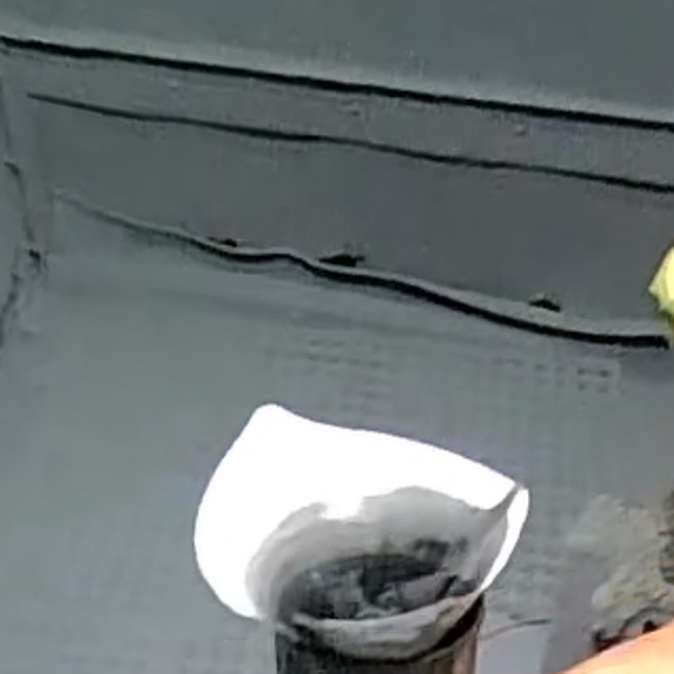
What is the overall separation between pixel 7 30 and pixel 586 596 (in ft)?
4.101

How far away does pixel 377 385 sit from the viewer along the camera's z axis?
2.128 m

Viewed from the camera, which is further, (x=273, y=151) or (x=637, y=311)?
(x=637, y=311)

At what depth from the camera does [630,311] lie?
2.172m

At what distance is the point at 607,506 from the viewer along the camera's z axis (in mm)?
1008

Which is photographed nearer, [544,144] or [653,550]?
[653,550]

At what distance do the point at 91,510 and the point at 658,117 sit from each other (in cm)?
106.8

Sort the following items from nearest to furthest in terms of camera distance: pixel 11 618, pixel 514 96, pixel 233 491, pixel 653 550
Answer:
pixel 233 491 → pixel 653 550 → pixel 11 618 → pixel 514 96

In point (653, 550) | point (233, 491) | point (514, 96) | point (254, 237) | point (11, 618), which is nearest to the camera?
point (233, 491)

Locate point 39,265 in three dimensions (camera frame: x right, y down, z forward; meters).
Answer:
(-0.510, -0.121, 2.113)

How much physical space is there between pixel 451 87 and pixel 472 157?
112 mm

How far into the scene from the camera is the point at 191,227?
2.086 m

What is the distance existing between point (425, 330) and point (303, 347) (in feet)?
0.723

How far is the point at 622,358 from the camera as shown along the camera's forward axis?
2.083 metres

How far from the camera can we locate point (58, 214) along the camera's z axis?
6.746ft

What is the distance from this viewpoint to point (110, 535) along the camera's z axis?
1.847 meters

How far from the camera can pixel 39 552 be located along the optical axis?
5.698ft

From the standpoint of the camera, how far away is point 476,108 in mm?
1840

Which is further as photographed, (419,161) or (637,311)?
(637,311)

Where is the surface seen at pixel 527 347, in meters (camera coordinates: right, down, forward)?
(0.339, 0.019, 2.112)

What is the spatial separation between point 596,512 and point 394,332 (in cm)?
114.2

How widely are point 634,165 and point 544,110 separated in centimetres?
18.7

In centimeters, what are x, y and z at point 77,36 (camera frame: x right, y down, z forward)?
(-37.7, -43.6, 182.3)
